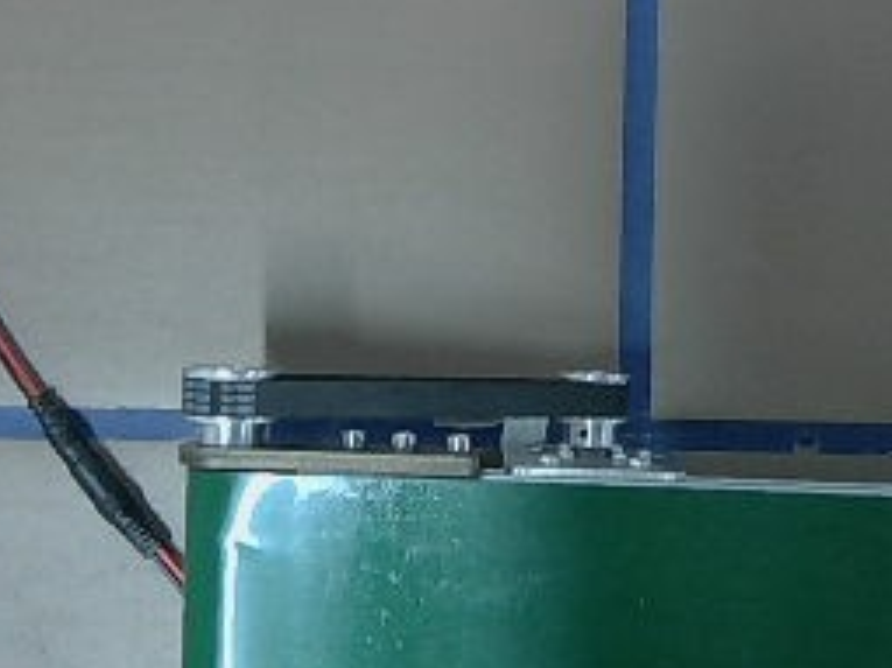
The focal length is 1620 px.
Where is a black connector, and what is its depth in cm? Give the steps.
Pixel: (92, 466)
Edge pixels: (41, 396), (163, 558)
Size in pixels = √((163 - 41)² + (558 - 396)²) = 203 px
Actual size ≈ 6.3 cm
Depth = focal length · actual size / size in pixels = 1620 · 6.3 / 203 = 50.3 cm
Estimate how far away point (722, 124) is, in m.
0.501
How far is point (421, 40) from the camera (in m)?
0.500
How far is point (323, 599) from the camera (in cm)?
43.4
